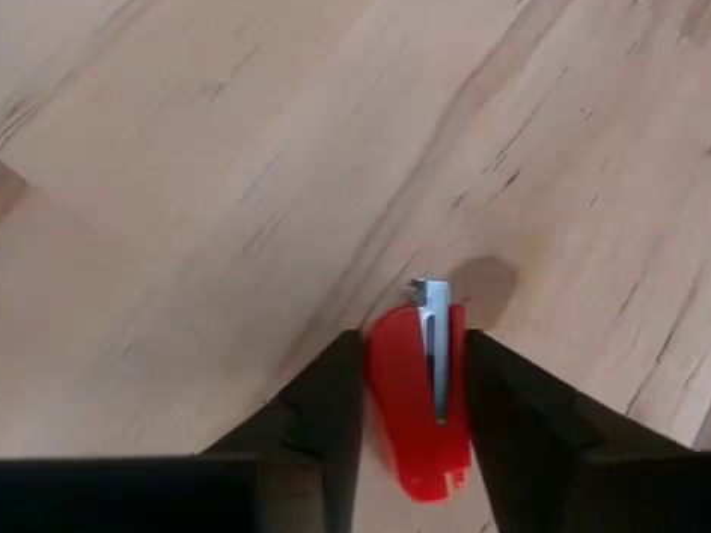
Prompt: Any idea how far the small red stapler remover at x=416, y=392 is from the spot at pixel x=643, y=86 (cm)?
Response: 11 cm.

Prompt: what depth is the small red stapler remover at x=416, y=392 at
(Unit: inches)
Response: 4 in.

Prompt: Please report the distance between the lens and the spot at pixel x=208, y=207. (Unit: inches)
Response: 5 in.

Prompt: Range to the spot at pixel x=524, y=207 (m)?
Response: 0.13 m.

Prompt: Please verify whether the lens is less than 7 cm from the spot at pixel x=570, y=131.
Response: Nope.

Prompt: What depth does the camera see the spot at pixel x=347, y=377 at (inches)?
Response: 3 in.

